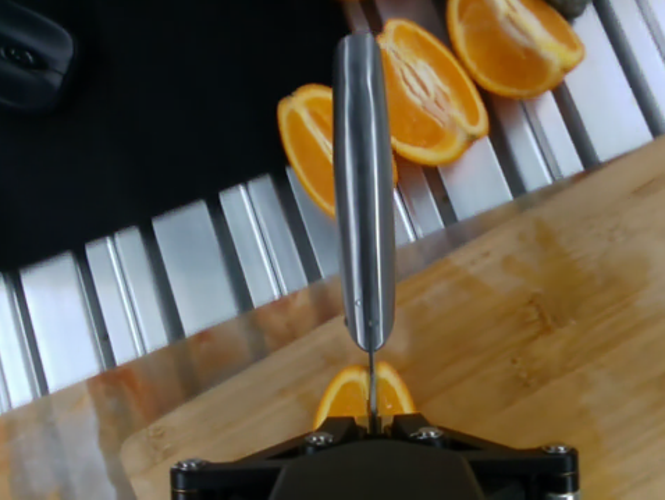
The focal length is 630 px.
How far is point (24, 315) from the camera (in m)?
0.350
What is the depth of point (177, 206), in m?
0.351
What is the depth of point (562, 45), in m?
0.311
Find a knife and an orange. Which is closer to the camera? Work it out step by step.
Knife: at (363, 153), depth ≈ 16.4 cm
Orange: at (434, 102), depth ≈ 31.7 cm
Compare the depths: 16.4 < 31.7
Closer to the camera: knife
